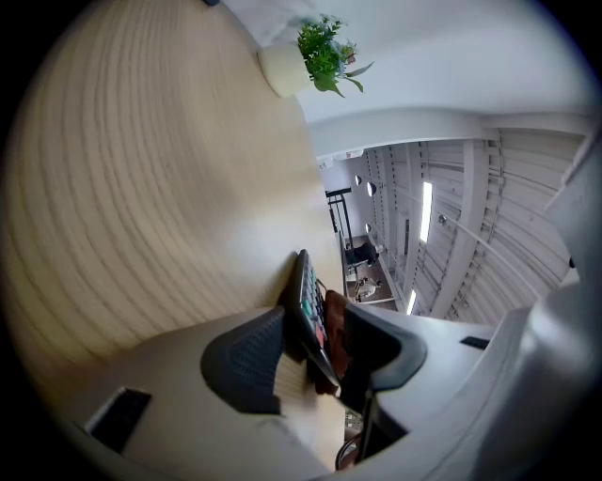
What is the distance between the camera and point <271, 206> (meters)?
0.150
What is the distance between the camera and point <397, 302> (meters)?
4.197
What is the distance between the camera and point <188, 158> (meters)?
0.057
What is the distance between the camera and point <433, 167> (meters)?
2.306
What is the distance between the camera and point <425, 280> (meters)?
3.429
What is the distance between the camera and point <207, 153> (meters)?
0.070
